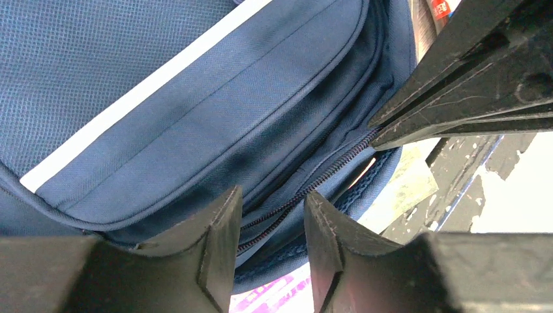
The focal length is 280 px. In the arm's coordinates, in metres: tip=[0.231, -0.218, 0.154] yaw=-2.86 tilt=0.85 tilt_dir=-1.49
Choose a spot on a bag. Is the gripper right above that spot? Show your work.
Bag: at (175, 100)
Where the gripper would land: (262, 185)
Gap right in the image ≈ -0.049 m
Gap up in the image ≈ 0.049 m
Image right, in the arm's axes = (cos(yaw), sin(yaw)) = (cos(-2.86), sin(-2.86)) = (-0.961, -0.278)
Image up, in the arm's axes = (-sin(yaw), cos(yaw)) = (0.278, -0.961)
Move = gap right · image right + gap up · image up = -0.049 · (-0.961, -0.278) + 0.049 · (0.278, -0.961) = (0.061, -0.033) m
Goal = tip + move = (0.231, -0.218) + (0.061, -0.033) = (0.292, -0.251) m
Distance to move = √(0.061² + (-0.033)²) = 0.069 m
Lined up (within 0.02 m)? 0.069 ≥ 0.02, so no
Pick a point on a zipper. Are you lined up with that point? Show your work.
Zipper: at (363, 143)
Where the gripper would land: (262, 185)
Gap right in the image ≈ 0.051 m
Gap up in the image ≈ 0.025 m
Image right, in the arm's axes = (cos(yaw), sin(yaw)) = (cos(-2.86), sin(-2.86)) = (-0.961, -0.278)
Image up, in the arm's axes = (-sin(yaw), cos(yaw)) = (0.278, -0.961)
Move = gap right · image right + gap up · image up = 0.051 · (-0.961, -0.278) + 0.025 · (0.278, -0.961) = (-0.042, -0.038) m
Goal = tip + move = (0.231, -0.218) + (-0.042, -0.038) = (0.189, -0.256) m
Distance to move = √((-0.042)² + (-0.038)²) = 0.057 m
Lined up (within 0.02 m)? 0.057 ≥ 0.02, so no
